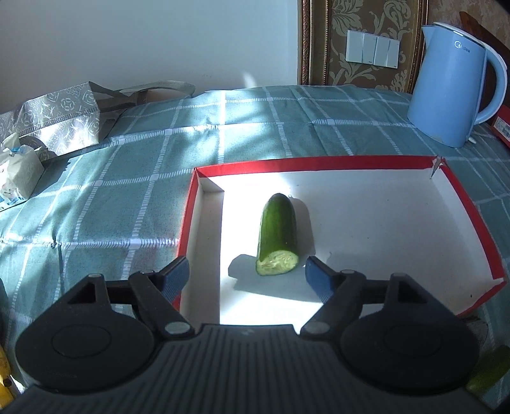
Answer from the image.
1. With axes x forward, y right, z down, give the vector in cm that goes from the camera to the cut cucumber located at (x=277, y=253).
(17.2, 2.2, 3.8)
